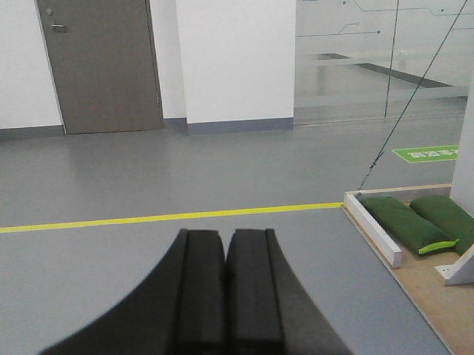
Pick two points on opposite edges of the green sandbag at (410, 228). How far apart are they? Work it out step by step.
Real size ≈ 39.0 cm
Opposite edges: (369, 198), (441, 251)
Size in pixels = √((441 − 369)² + (251 − 198)²) = 89 px
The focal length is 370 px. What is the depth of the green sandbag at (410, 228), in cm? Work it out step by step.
Depth = focal length × real size / size in pixels = 370 × 39.0 / 89 = 162.1 cm
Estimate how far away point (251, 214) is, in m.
1.904
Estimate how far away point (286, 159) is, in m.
2.583
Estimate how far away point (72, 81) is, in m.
3.208
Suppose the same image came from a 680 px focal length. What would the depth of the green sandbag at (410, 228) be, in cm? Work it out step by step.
Depth = focal length × real size / size in pixels = 680 × 39.0 / 89 = 298.0 cm
